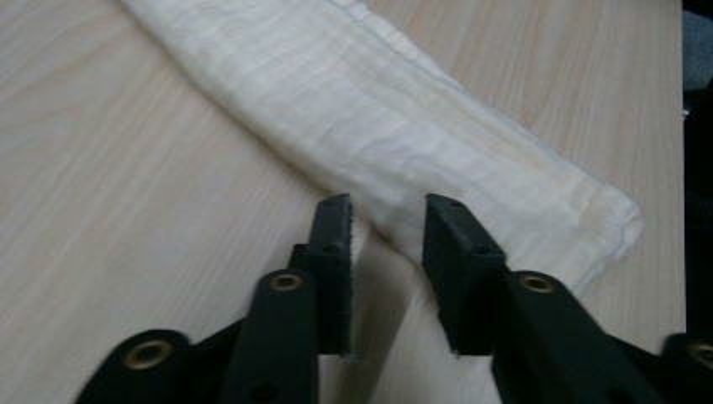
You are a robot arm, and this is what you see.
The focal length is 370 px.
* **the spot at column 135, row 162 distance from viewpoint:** 5.2 inches
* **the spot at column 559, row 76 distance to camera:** 6.7 inches
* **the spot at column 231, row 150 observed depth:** 5.5 inches
